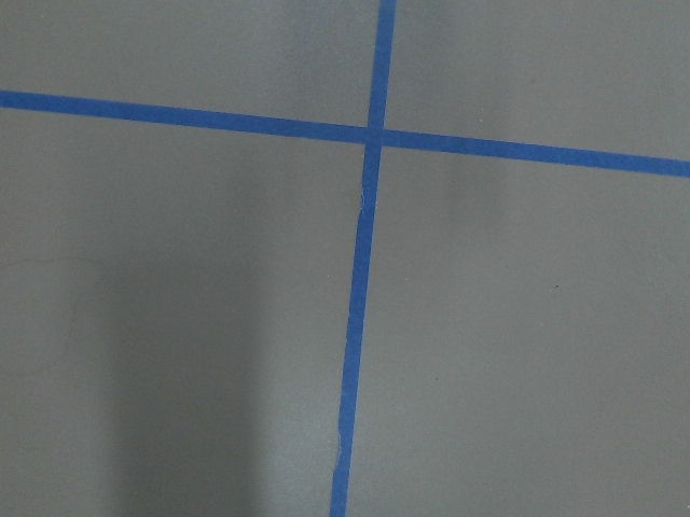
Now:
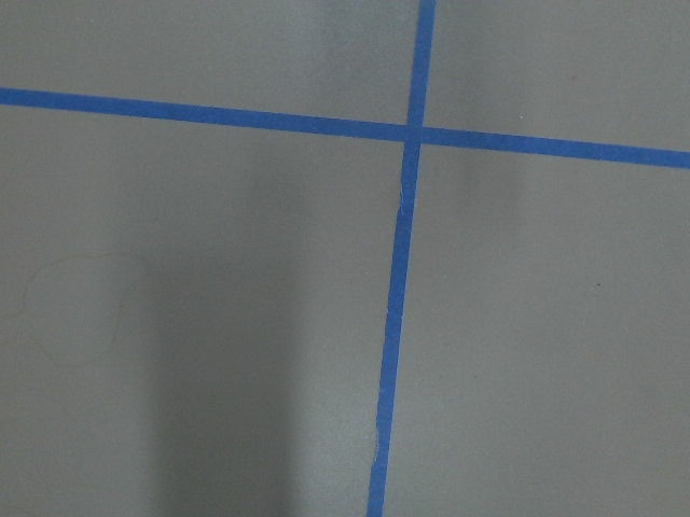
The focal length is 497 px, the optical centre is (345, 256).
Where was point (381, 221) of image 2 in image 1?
[342, 223]
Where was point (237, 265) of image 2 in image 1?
[196, 268]
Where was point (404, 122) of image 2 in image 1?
[365, 124]
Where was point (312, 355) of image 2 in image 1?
[272, 360]
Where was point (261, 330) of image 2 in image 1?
[220, 334]
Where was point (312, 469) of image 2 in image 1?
[273, 474]
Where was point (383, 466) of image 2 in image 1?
[345, 471]
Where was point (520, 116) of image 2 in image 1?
[479, 120]
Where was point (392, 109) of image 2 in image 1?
[353, 111]
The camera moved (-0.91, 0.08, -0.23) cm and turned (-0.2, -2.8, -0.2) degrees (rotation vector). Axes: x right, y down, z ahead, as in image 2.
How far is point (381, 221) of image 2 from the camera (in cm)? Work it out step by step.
Match in image 1: (342, 223)
Lens distortion: small
Without the rotation = (342, 223) rotated by (0.2, 2.8, 0.2) degrees = (366, 221)
Disparity in x = 366 - 381 = -15 px
Pixels from centre = 366 - 345 = 21 px
Depth = (focal length * move right - pixels from centre * move ahead) / disparity = (497 * (-0.91) - 21 * (-0.23)) / (-15) = (-452.27 - (-4.83)) / (-15) = -447.44 / (-15) = 29.8 cm
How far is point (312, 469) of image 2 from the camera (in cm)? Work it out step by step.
Match in image 1: (273, 474)
Lens distortion: small
Without the rotation = (273, 474) rotated by (0.2, 2.8, 0.2) degrees = (297, 470)
Disparity in x = 297 - 312 = -15 px
Pixels from centre = 297 - 345 = -48 px
Depth = (focal length * move right - pixels from centre * move ahead) / disparity = (497 * (-0.91) - (-48) * (-0.23)) / (-15) = (-452.27 - 11.04) / (-15) = -463.31 / (-15) = 30.9 cm
